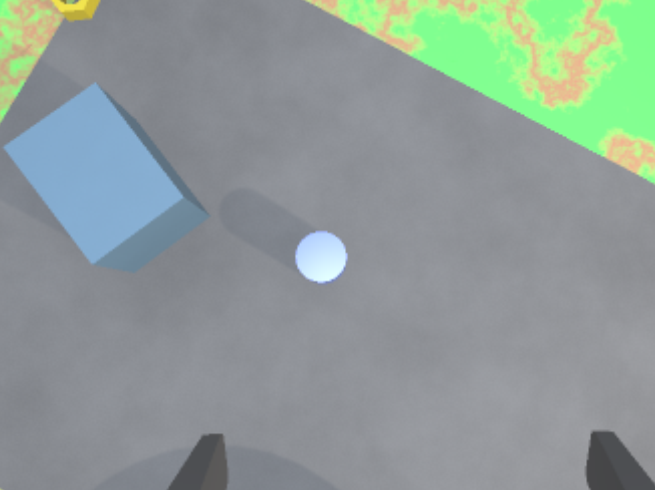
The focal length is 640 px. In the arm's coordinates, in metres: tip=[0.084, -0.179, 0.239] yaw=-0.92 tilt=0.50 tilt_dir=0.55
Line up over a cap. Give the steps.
Cap: pixel (320, 258)
Going straight down, the gripper lands at: (371, 373)
Gap right in the image ~ -0.024 m
Gap up in the image ~ 0.056 m
Image right, in the arm's axes = (cos(yaw), sin(yaw)) = (cos(-0.92), sin(-0.92)) = (0.606, -0.796)
Image up, in the arm's axes = (-sin(yaw), cos(yaw)) = (0.796, 0.606)
Move = gap right * image right + gap up * image up = -0.024 * (0.606, -0.796) + 0.056 * (0.796, 0.606) = (0.030, 0.053) m
Goal = tip + move = (0.084, -0.179) + (0.030, 0.053) = (0.114, -0.126) m
Distance to move = sqrt(0.030**2 + 0.053**2) = 0.061 m
Lined up already (within 0.02 m)? 0.061 >= 0.02, so no
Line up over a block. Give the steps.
Block: pixel (107, 181)
Going straight down, the gripper lands at: (371, 373)
Gap right in the image ~ -0.111 m
Gap up in the image ~ 0.086 m
Image right, in the arm's axes = (cos(yaw), sin(yaw)) = (cos(-0.92), sin(-0.92)) = (0.606, -0.796)
Image up, in the arm's axes = (-sin(yaw), cos(yaw)) = (0.796, 0.606)
Move = gap right * image right + gap up * image up = -0.111 * (0.606, -0.796) + 0.086 * (0.796, 0.606) = (0.001, 0.140) m
Goal = tip + move = (0.084, -0.179) + (0.001, 0.140) = (0.085, -0.039) m
Distance to move = sqrt(0.001**2 + 0.140**2) = 0.140 m
Lined up already (within 0.02 m)? 0.140 >= 0.02, so no
